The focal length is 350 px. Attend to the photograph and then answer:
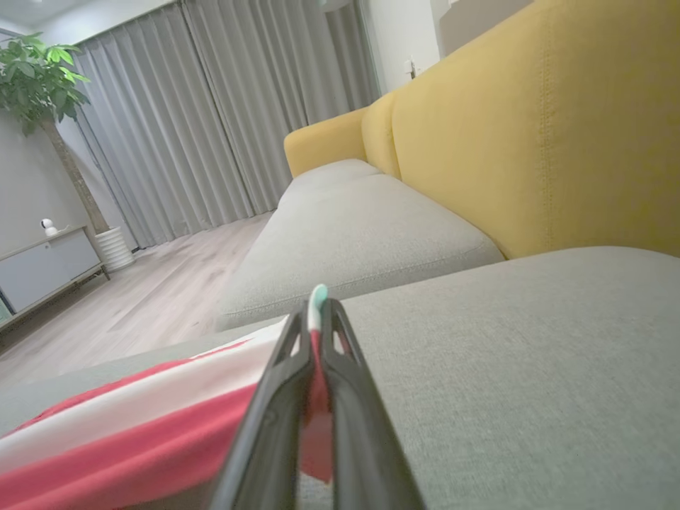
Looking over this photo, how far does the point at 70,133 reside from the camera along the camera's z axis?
128.70 inches

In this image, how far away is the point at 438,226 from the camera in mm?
707

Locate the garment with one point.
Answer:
[143,431]

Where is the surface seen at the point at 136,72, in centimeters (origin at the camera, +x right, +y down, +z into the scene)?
(-199.1, -178.9, 337.6)

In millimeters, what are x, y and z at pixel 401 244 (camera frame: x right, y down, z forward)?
(112, -19, 658)

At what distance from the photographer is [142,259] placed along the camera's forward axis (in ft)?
10.670

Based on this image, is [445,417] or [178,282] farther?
[178,282]

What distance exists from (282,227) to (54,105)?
9.710 ft

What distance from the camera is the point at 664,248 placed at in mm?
541

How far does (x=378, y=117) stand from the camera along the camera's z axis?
1784 mm

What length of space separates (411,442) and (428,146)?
3.050 ft

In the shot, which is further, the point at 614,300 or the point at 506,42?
the point at 506,42

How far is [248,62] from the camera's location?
339.2 cm

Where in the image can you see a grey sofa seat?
(350,241)

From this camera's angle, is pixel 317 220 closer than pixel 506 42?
No

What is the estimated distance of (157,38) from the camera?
129.77 inches

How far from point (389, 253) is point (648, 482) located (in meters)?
0.492

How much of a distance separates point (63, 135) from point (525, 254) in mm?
4049

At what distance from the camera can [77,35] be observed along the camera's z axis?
3192mm
